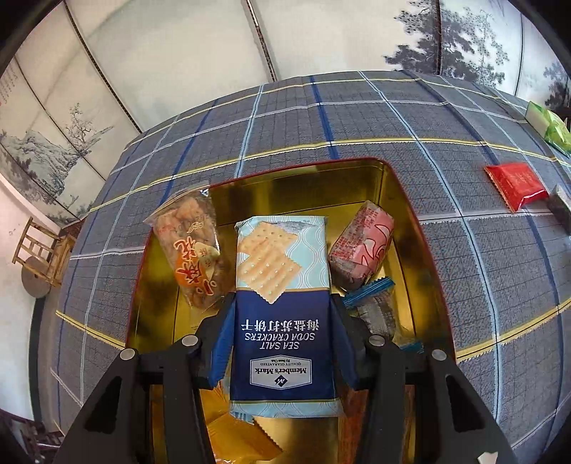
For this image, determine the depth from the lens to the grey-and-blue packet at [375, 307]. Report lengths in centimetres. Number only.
10.8

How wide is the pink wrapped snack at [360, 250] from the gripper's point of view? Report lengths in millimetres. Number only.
31

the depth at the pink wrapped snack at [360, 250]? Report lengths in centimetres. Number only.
11.8

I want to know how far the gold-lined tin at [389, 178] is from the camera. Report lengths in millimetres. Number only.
126

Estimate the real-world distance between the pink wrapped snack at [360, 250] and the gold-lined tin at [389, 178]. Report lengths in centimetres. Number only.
5.2

